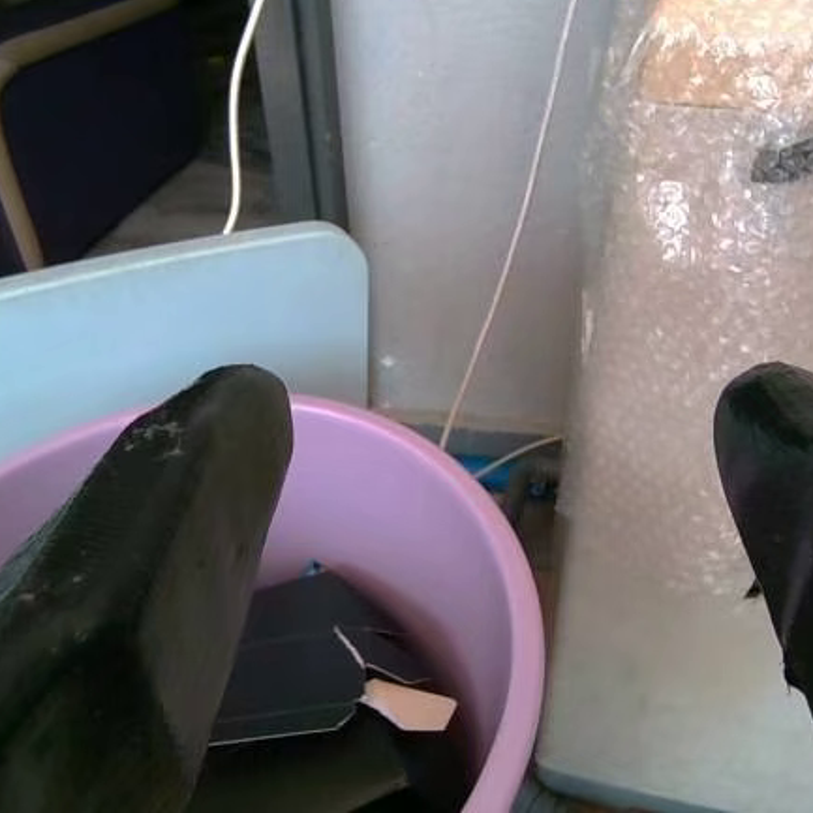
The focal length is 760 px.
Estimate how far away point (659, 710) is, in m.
0.612
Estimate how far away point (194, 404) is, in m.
0.082
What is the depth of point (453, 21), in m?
0.833
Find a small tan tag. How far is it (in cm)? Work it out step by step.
Location: (404, 703)
Edge pixels: (363, 698), (451, 719)
Size in the image = sqrt((451 - 363)^2 + (719 - 698)^2) = 90 px
Physical size ≈ 4.6 cm
Depth = focal length * physical size / size in the image = 760 * 4.6 / 90 = 38.8 cm
